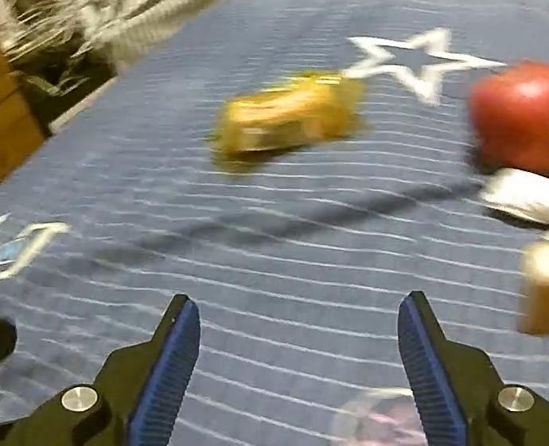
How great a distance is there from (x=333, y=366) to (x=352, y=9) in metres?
0.463

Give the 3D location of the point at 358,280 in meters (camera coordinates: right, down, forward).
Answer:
(0.039, 0.027, 0.228)

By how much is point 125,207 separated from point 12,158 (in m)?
0.819

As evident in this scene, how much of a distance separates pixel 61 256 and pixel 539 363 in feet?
0.879

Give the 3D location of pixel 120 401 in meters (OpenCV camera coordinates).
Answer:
(-0.026, 0.030, 0.076)

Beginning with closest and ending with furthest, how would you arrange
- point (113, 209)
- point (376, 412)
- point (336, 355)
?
point (376, 412), point (336, 355), point (113, 209)

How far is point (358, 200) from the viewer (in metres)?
0.272

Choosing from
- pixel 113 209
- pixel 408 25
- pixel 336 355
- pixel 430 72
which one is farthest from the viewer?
pixel 408 25

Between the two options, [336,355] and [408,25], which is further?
[408,25]

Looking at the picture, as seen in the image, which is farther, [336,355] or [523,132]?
[523,132]

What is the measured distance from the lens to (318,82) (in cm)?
33.3

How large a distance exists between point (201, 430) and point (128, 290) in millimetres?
97

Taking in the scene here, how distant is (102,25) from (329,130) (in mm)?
1014

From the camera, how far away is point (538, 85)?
24.4 cm

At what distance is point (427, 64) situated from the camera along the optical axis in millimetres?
396

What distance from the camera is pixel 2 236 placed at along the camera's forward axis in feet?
1.069

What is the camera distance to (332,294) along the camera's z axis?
8.91 inches

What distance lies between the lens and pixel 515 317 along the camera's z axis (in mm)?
190

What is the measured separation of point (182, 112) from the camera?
1.384 feet

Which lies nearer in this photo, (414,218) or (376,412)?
(376,412)

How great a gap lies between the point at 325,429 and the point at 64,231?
22.7cm

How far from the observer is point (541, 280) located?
0.171 metres

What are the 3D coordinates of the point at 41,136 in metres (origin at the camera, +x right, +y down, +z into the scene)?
(-0.541, -0.190, 1.032)
